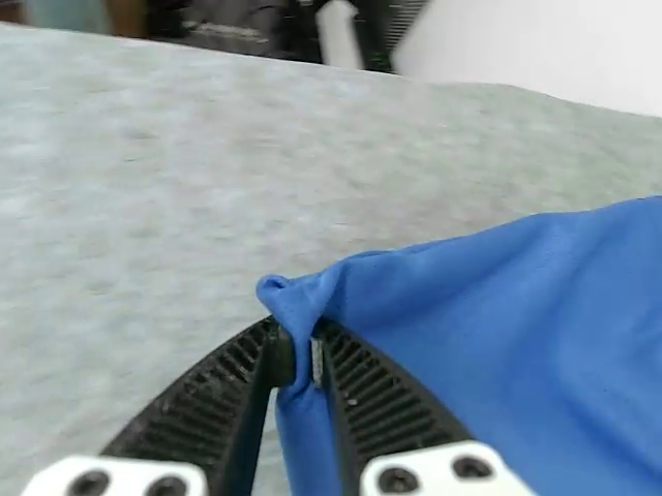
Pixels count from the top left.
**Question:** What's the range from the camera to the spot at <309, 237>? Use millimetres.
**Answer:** Its depth is about 289mm.

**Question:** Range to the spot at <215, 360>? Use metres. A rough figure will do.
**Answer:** Roughly 0.11m.

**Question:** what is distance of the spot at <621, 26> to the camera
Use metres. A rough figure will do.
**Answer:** It's roughly 0.73m from the lens.

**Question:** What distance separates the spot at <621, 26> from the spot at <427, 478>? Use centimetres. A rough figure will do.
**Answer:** I'd say 88cm.

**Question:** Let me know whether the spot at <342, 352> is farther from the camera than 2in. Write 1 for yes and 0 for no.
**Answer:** 1

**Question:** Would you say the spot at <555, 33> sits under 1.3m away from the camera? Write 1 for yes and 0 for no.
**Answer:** 1

